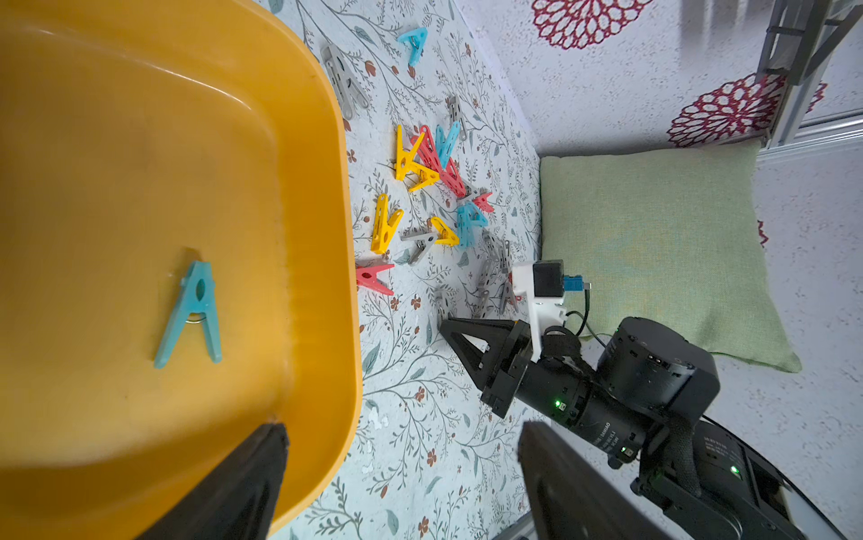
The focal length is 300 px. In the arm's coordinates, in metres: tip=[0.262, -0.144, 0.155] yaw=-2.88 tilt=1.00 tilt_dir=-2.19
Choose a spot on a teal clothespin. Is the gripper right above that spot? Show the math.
Teal clothespin: at (196, 300)
Where the gripper would land: (230, 370)
Offset right in the image ~ -0.022 m
Offset up in the image ~ 0.041 m
Image right, in the arm's axes = (cos(yaw), sin(yaw)) = (cos(-2.88), sin(-2.88)) = (-0.966, -0.259)
Image up, in the arm's axes = (-sin(yaw), cos(yaw)) = (0.259, -0.966)
Move = offset right * image right + offset up * image up = -0.022 * (-0.966, -0.259) + 0.041 * (0.259, -0.966) = (0.032, -0.034) m
Goal = tip + move = (0.262, -0.144) + (0.032, -0.034) = (0.294, -0.178) m
Distance to move = sqrt(0.032**2 + (-0.034)**2) = 0.047 m
Lined up (within 0.02 m)? 0.047 >= 0.02, so no
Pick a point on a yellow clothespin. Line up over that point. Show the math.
Yellow clothespin: at (384, 226)
Where the gripper would land: (230, 370)
Offset right in the image ~ 0.131 m
Offset up in the image ~ 0.109 m
Image right, in the arm's axes = (cos(yaw), sin(yaw)) = (cos(-2.88), sin(-2.88)) = (-0.966, -0.259)
Image up, in the arm's axes = (-sin(yaw), cos(yaw)) = (0.259, -0.966)
Move = offset right * image right + offset up * image up = 0.131 * (-0.966, -0.259) + 0.109 * (0.259, -0.966) = (-0.098, -0.139) m
Goal = tip + move = (0.262, -0.144) + (-0.098, -0.139) = (0.164, -0.283) m
Distance to move = sqrt((-0.098)**2 + (-0.139)**2) = 0.170 m
Lined up to begin with (within 0.02 m)? 0.170 >= 0.02, so no
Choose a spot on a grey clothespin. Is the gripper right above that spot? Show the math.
Grey clothespin: at (349, 91)
Where the gripper would land: (230, 370)
Offset right in the image ~ 0.091 m
Offset up in the image ~ 0.224 m
Image right, in the arm's axes = (cos(yaw), sin(yaw)) = (cos(-2.88), sin(-2.88)) = (-0.966, -0.259)
Image up, in the arm's axes = (-sin(yaw), cos(yaw)) = (0.259, -0.966)
Move = offset right * image right + offset up * image up = 0.091 * (-0.966, -0.259) + 0.224 * (0.259, -0.966) = (-0.030, -0.240) m
Goal = tip + move = (0.262, -0.144) + (-0.030, -0.240) = (0.232, -0.384) m
Distance to move = sqrt((-0.030)**2 + (-0.240)**2) = 0.242 m
Lined up (within 0.02 m)? 0.242 >= 0.02, so no
